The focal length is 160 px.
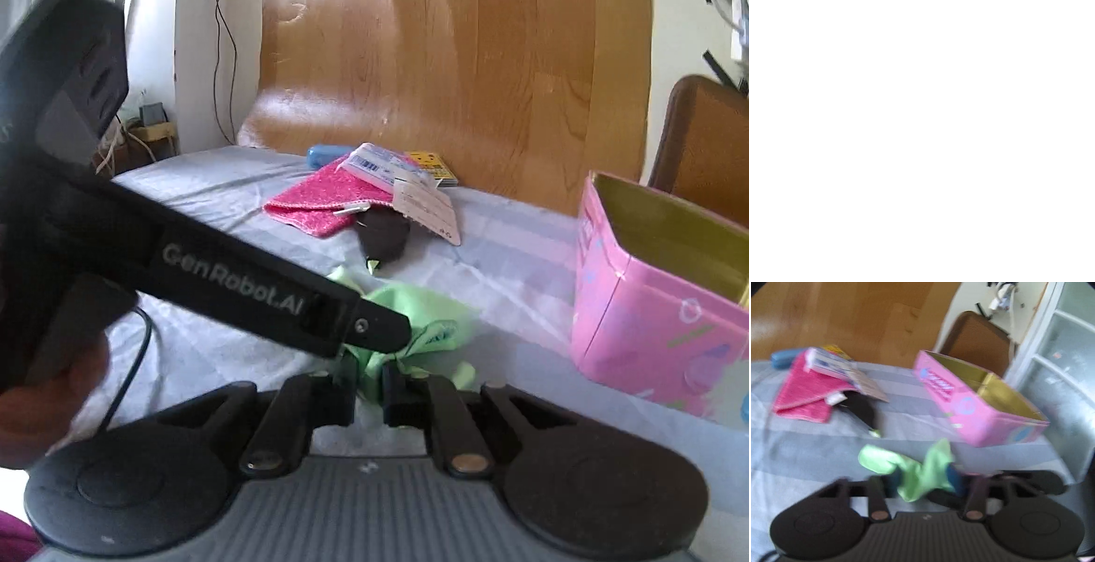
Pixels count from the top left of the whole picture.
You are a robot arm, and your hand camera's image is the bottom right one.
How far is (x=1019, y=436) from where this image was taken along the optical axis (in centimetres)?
30.4

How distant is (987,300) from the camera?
1.324ft

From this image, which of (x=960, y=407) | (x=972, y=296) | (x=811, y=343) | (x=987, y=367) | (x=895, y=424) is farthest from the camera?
(x=987, y=367)

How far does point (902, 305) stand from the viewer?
0.353 meters

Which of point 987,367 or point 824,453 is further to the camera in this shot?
point 987,367

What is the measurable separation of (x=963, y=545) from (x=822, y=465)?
0.148 metres

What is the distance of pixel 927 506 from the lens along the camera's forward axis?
14.0 cm

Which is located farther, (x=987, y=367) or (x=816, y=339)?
(x=987, y=367)

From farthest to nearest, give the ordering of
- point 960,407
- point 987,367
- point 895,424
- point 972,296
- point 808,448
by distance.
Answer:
1. point 987,367
2. point 972,296
3. point 960,407
4. point 895,424
5. point 808,448

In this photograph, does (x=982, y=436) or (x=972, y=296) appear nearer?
(x=982, y=436)

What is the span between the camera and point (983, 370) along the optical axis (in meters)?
0.521

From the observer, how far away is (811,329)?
0.945 ft

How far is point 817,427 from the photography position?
0.162 metres

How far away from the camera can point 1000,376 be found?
2.086 feet

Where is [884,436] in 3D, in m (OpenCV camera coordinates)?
(-0.055, 0.010, 0.197)

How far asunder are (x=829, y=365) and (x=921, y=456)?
0.212 m

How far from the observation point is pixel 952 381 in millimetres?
281

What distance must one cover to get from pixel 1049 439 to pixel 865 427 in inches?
25.55

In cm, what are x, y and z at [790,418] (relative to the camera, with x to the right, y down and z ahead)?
(-17.8, -1.5, 15.0)

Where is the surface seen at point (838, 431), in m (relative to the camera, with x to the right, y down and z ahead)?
(-0.109, 0.003, 0.172)

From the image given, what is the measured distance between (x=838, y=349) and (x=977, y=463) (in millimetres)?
425

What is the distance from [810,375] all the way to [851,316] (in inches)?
10.22

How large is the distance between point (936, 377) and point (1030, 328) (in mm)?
596
